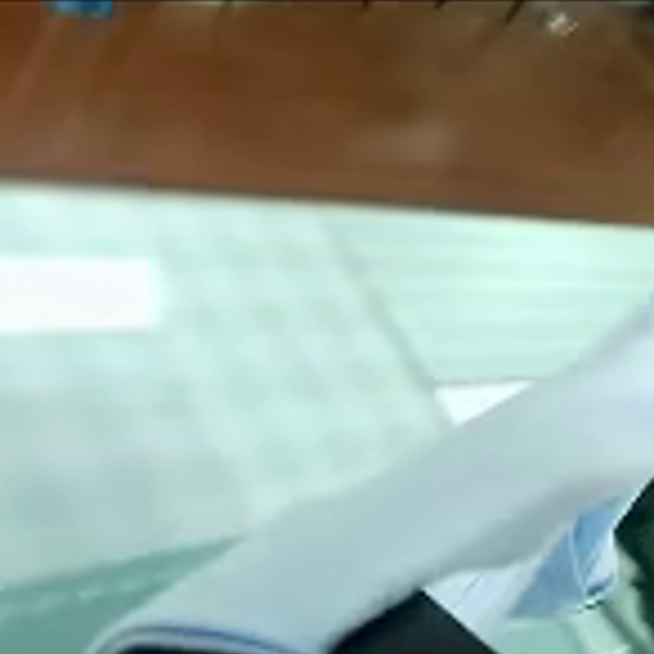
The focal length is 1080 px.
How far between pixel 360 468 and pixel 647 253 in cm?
85.6

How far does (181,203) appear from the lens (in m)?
1.06

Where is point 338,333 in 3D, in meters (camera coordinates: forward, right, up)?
(1.072, 0.011, -0.007)

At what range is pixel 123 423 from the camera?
83.8 centimetres

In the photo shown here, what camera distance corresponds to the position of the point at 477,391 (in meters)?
1.15

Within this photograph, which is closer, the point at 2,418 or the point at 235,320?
the point at 2,418

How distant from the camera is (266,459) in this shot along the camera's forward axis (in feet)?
2.97

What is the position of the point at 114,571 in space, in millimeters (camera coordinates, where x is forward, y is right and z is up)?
(747, -149, -172)

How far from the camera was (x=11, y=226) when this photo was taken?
0.90 meters

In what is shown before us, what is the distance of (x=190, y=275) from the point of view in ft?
3.27

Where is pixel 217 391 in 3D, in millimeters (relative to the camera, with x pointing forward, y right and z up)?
(921, -94, -56)

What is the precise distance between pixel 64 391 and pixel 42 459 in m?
0.07

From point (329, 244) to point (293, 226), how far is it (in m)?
0.05

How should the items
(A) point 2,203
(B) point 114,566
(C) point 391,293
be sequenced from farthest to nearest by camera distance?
(C) point 391,293 → (A) point 2,203 → (B) point 114,566

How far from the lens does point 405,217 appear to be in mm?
1290

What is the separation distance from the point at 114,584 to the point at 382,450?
336mm

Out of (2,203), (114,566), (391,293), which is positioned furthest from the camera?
(391,293)

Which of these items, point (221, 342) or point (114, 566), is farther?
point (221, 342)

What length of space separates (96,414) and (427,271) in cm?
52.6

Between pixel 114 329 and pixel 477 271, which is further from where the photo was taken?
pixel 477 271

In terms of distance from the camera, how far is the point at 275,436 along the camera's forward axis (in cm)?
93.0

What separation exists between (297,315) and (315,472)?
0.18m

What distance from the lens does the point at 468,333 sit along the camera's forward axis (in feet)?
3.99
